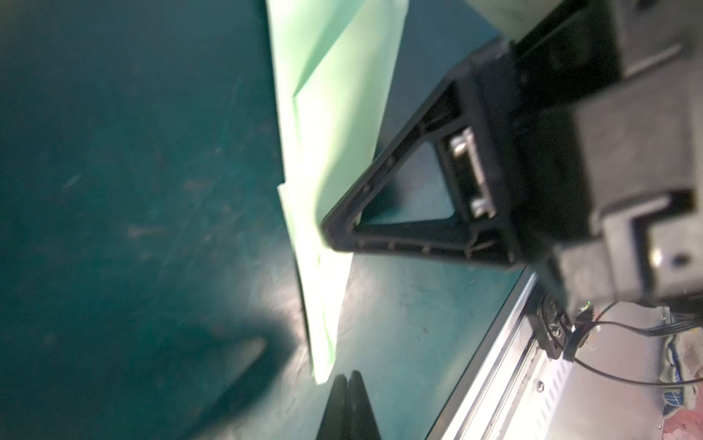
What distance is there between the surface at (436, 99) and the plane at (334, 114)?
About 6.3 centimetres
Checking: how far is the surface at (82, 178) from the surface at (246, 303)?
About 6.9 centimetres
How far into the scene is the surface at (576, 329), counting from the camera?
About 23.4 centimetres
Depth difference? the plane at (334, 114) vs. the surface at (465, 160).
About 4.3 centimetres
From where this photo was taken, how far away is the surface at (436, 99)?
About 7.9 centimetres
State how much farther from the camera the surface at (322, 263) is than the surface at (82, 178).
About 4.2 centimetres
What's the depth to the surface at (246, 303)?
About 10.8 centimetres
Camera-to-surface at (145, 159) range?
About 9.0 centimetres
